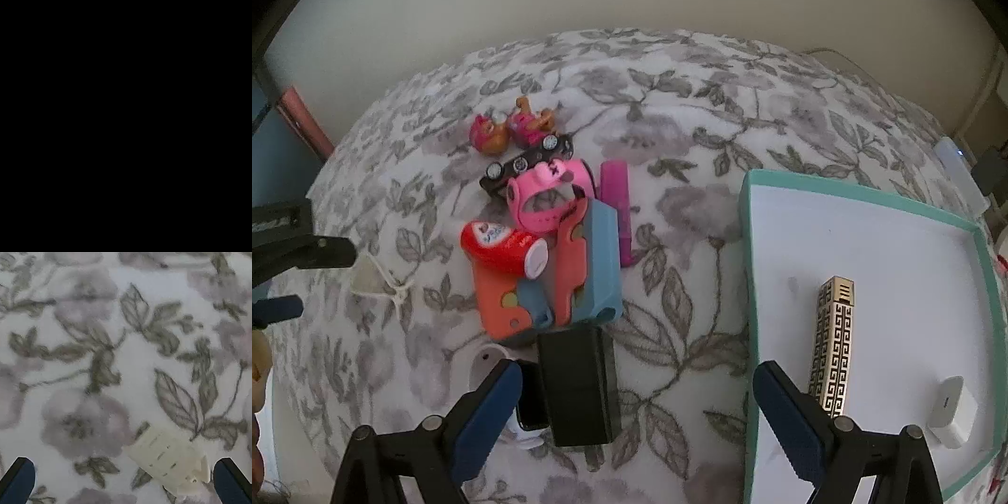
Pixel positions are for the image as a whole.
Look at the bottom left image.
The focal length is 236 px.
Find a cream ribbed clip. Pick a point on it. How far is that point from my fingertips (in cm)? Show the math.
Where the fingertips would meet: at (122, 456), depth ≈ 13.1 cm
Cream ribbed clip: at (172, 464), depth ≈ 13.3 cm
Ahead = object depth - fingertip depth = 13.3 - 13.1 = 0.2 cm
Right of the fingertips ≈ 2.9 cm
Down from the fingertips ≈ 0.6 cm
Distance = √(ahead² + right² + down²) = √(0.2² + 2.9² + 0.6²) = 3.0 cm
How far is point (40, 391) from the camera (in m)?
0.19
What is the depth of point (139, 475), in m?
0.17
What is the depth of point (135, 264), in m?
0.22
